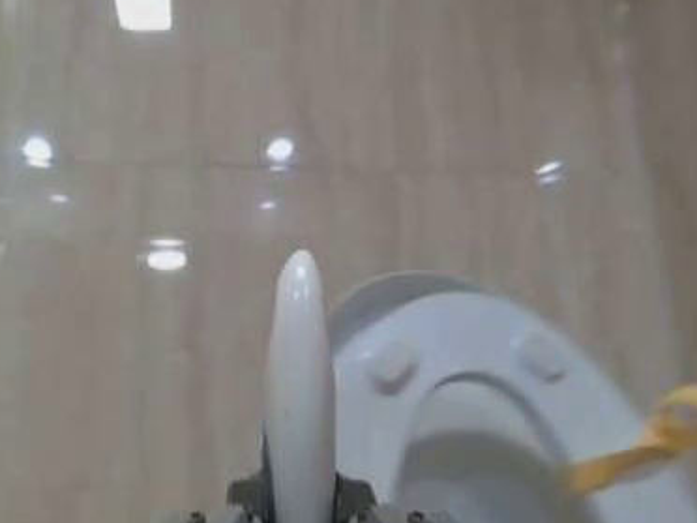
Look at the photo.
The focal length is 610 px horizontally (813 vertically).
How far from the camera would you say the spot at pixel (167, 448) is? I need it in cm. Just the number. 77.4
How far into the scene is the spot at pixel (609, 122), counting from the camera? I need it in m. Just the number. 1.099
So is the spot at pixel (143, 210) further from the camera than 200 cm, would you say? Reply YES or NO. NO
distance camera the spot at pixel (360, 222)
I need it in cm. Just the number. 94.3
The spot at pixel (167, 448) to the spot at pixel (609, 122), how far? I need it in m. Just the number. 0.828
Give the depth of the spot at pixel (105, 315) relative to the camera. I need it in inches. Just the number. 31.9
